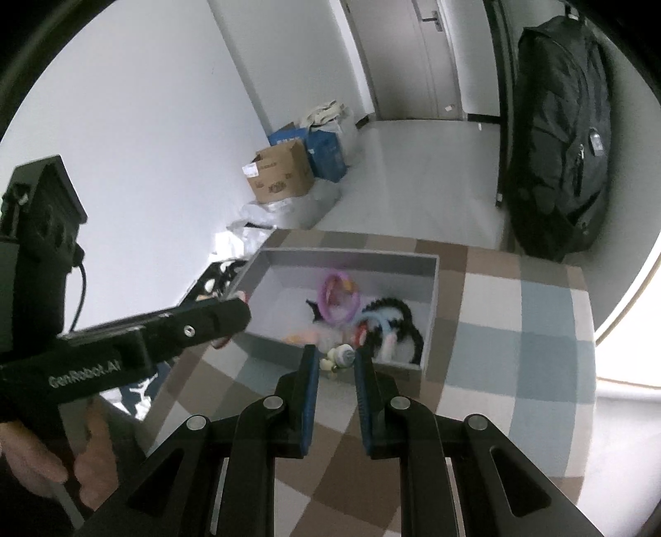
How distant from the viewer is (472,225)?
0.873 metres

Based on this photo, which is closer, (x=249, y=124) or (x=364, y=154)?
(x=249, y=124)

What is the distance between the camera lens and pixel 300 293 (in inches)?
11.32

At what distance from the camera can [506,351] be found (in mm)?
180

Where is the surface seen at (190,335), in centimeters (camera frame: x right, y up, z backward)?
(-6.7, -2.2, -10.0)

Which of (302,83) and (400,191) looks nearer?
(400,191)

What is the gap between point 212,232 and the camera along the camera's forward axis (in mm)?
1043

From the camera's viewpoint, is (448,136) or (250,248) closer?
(250,248)

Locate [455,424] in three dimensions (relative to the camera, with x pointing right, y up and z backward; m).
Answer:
(0.039, -0.045, -0.069)

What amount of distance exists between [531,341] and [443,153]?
5.014 feet

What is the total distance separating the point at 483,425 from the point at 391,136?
2087 mm

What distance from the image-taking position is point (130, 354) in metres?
0.062

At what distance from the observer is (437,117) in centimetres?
181.4

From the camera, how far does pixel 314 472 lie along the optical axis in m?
0.162

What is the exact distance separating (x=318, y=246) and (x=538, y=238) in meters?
0.385

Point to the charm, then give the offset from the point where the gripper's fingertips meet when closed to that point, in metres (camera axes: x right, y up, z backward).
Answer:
[338,358], offset (-0.001, 0.002, 0.011)

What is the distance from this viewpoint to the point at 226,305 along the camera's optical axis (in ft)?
0.410

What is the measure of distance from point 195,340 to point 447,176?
53.37 inches
